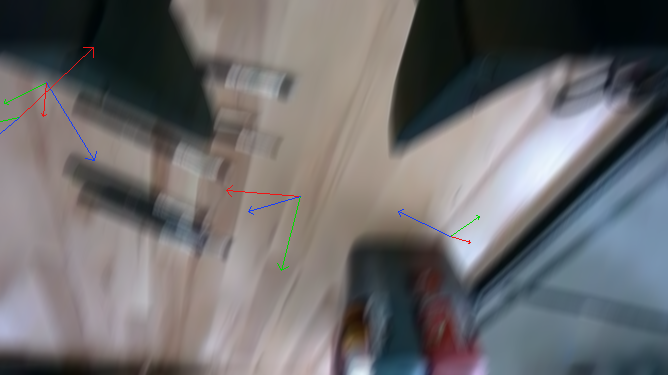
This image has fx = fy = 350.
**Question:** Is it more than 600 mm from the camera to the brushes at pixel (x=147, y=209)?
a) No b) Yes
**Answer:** a

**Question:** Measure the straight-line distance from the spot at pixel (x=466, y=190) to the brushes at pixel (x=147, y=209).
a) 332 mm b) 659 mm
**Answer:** a

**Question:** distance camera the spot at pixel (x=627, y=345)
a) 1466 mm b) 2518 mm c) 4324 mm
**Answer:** b

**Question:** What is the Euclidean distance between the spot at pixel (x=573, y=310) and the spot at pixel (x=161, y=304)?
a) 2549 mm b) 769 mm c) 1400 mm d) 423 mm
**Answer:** a

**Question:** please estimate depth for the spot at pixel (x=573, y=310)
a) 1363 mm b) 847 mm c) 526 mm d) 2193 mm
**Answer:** d

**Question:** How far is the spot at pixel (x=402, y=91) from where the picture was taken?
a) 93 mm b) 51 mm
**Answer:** a

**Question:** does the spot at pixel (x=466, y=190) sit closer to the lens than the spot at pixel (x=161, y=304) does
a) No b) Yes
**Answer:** b

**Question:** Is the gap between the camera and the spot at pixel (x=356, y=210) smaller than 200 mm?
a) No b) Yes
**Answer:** a

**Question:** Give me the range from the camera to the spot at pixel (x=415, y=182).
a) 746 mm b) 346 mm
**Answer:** b

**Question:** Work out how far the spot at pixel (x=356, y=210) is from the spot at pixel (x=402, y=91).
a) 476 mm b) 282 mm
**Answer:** b

